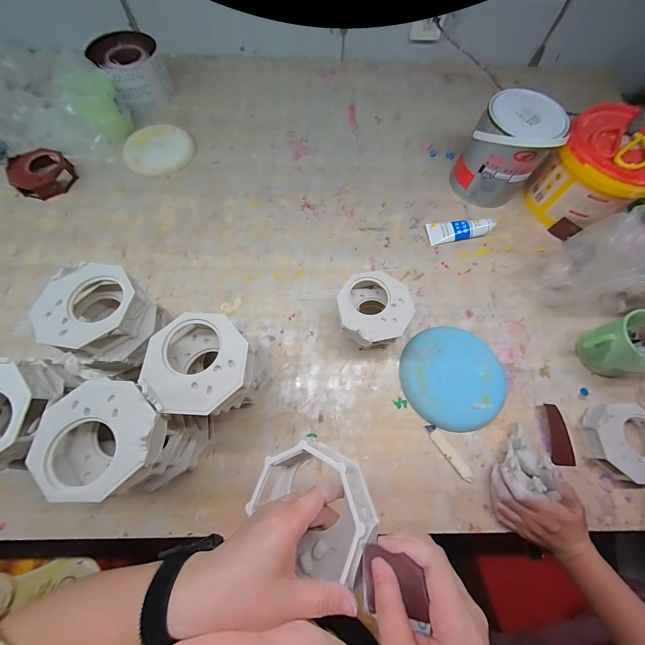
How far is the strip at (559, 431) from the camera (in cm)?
46.4
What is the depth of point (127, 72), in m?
0.635
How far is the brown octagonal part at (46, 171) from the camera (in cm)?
61.2
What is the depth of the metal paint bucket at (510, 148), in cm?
61.0
